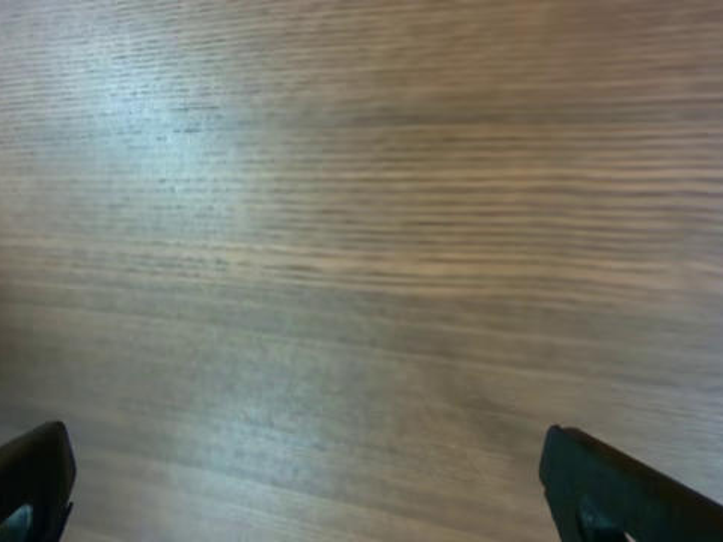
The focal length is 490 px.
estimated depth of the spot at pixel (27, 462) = 3 inches.
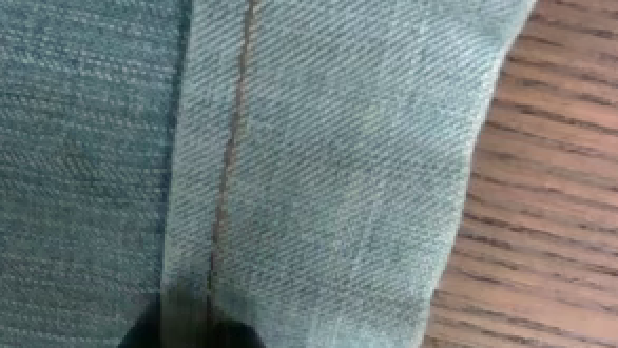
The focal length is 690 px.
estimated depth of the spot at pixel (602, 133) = 4 inches.
